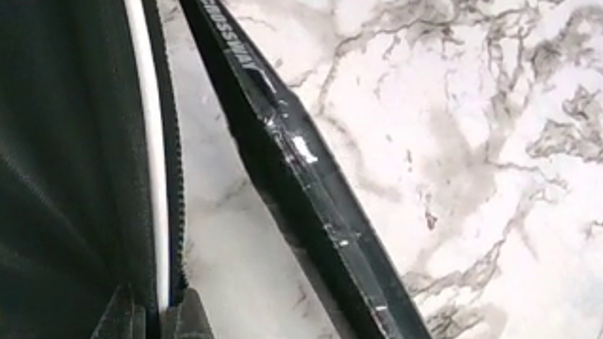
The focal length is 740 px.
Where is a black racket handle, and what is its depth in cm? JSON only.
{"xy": [299, 182], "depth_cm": 20.7}
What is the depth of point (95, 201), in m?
0.148
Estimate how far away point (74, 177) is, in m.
0.150
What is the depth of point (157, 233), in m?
0.129
